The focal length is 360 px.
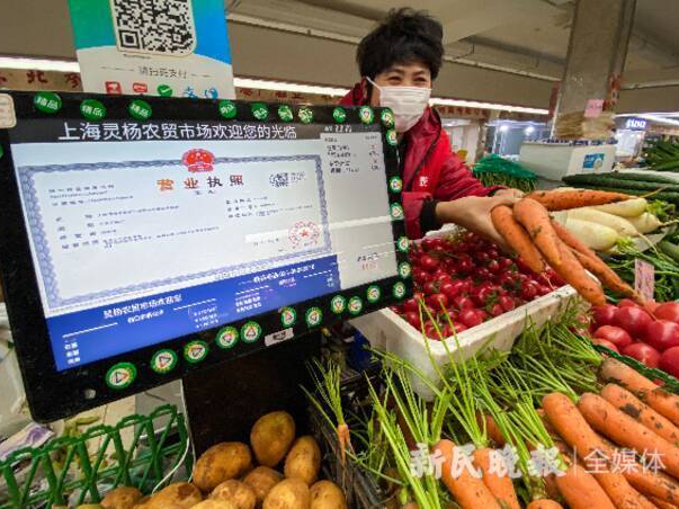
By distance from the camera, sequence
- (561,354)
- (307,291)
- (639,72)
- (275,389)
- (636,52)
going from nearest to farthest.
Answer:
(307,291), (275,389), (561,354), (636,52), (639,72)

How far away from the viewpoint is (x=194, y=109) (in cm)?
55

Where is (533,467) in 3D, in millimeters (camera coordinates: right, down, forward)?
(397, 438, 745)

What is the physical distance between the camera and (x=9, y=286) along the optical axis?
17.4 inches

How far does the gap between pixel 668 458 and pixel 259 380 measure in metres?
0.92

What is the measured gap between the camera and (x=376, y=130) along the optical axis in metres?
0.74

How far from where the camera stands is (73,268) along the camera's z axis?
0.48 m

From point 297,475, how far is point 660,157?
14.2 feet

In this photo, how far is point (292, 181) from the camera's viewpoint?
2.11 feet

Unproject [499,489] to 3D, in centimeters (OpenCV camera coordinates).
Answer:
(32, 47, 72)

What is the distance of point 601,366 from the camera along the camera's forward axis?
40.2 inches

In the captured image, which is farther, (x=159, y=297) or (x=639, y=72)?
(x=639, y=72)

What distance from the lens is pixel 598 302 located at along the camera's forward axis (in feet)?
3.06

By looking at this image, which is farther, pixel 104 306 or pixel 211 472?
pixel 211 472

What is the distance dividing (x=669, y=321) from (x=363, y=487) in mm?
1230

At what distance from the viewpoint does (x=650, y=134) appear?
1627 cm

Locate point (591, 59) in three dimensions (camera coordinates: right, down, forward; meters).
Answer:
(2.76, -2.14, 3.98)

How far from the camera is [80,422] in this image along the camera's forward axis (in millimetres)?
1442

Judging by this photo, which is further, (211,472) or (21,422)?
(21,422)

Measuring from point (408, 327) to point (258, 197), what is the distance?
0.52 m

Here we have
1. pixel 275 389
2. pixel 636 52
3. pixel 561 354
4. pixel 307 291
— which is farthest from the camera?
pixel 636 52

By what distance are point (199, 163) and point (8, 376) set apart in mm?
1436

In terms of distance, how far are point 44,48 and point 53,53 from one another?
3.1 inches
